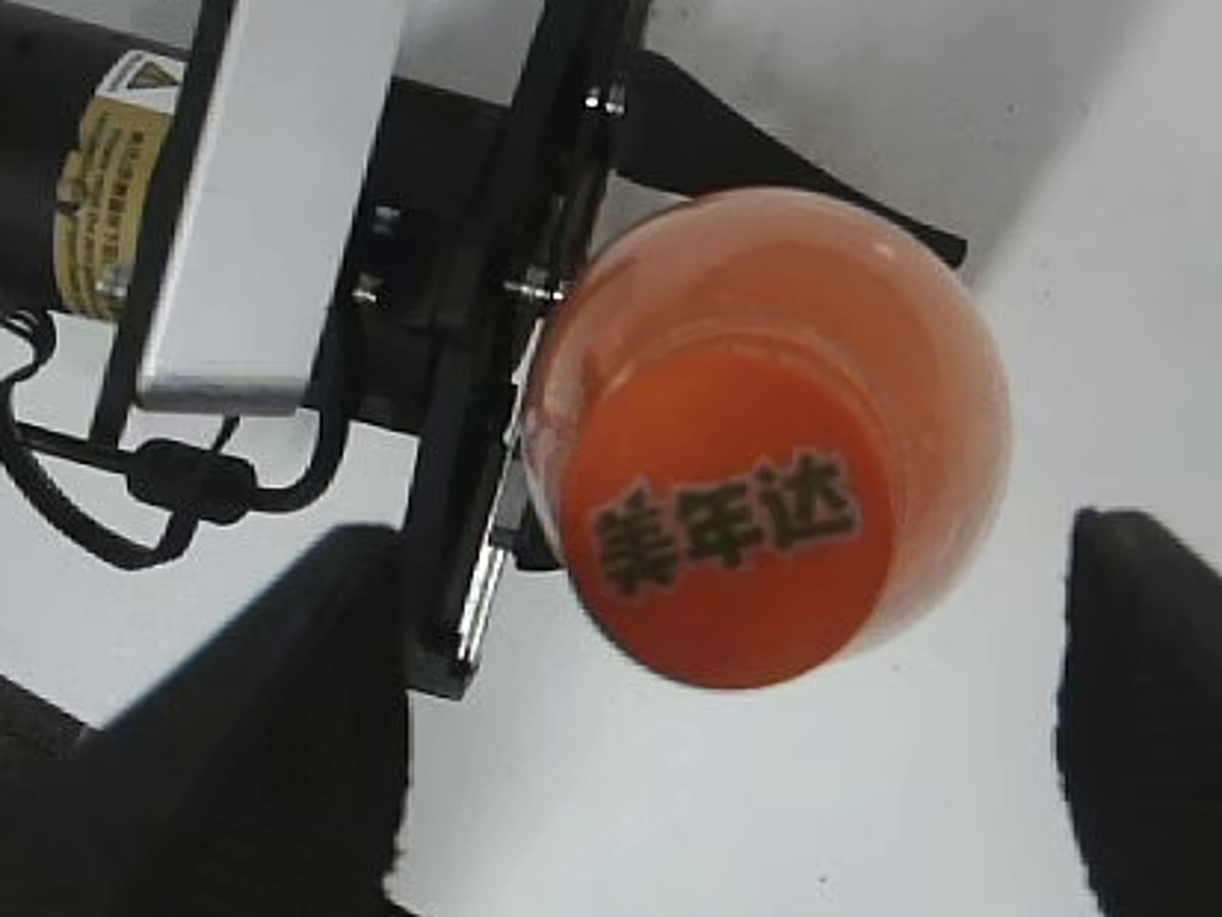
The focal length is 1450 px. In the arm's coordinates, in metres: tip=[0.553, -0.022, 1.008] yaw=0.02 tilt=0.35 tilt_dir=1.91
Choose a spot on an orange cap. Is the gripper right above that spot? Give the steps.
Orange cap: at (729, 516)
Spot straight below the gripper: (739, 632)
Gap right in the picture ≈ 0.000 m
Gap up in the picture ≈ 0.011 m
Picture right, in the arm's axes = (cos(yaw), sin(yaw)) = (cos(0.02), sin(0.02)) = (1.000, 0.020)
Picture up, in the arm's axes = (-sin(yaw), cos(yaw)) = (-0.020, 1.000)
Move = gap right · picture right + gap up · picture up = 0.000 · (1.000, 0.020) + 0.011 · (-0.020, 1.000) = (0.000, 0.011) m
Goal = tip + move = (0.553, -0.022) + (0.000, 0.011) = (0.553, -0.011) m
Length of the move = √(0.000² + 0.011²) = 0.011 m
Lined up (within 0.02 m)? 0.011 < 0.02, so yes
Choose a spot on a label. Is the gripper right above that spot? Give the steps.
Label: at (105, 181)
Spot straight below the gripper: (739, 632)
Gap right in the picture ≈ -0.123 m
Gap up in the picture ≈ 0.038 m
Picture right, in the arm's axes = (cos(yaw), sin(yaw)) = (cos(0.02), sin(0.02)) = (1.000, 0.020)
Picture up, in the arm's axes = (-sin(yaw), cos(yaw)) = (-0.020, 1.000)
Move = gap right · picture right + gap up · picture up = -0.123 · (1.000, 0.020) + 0.038 · (-0.020, 1.000) = (-0.124, 0.036) m
Goal = tip + move = (0.553, -0.022) + (-0.124, 0.036) = (0.429, 0.014) m
Length of the move = √((-0.124)² + 0.036²) = 0.129 m
Lined up (within 0.02 m)? 0.129 ≥ 0.02, so no
